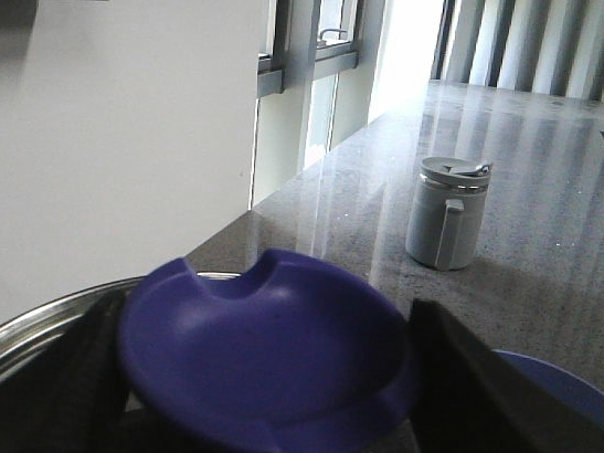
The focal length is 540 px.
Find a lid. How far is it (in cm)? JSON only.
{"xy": [447, 170], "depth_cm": 68.3}
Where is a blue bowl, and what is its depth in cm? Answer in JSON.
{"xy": [284, 364], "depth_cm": 10.1}
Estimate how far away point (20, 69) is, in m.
0.38
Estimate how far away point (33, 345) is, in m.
0.17
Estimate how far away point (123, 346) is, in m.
0.09
